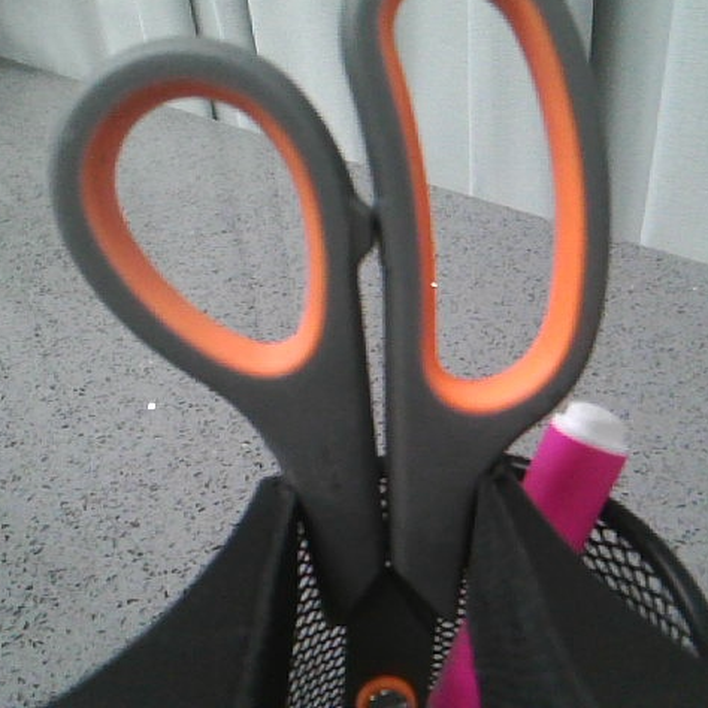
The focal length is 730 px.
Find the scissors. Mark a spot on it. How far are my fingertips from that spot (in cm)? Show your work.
Where the fingertips would meet: pixel (392, 532), depth ≈ 11.7 cm
Scissors: pixel (300, 386), depth ≈ 10.4 cm
Forward = object depth − fingertip depth = 10.4 − 11.7 = -1.3 cm
Right of the fingertips ≈ -1.3 cm
Down from the fingertips ≈ -2.4 cm
Total distance = √(forward² + right² + down²) = √((-1.3)² + (-1.3)² + (-2.4)²) = 3.0 cm
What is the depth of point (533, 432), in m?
0.294
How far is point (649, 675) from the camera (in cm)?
6.4
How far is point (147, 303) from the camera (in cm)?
9.8
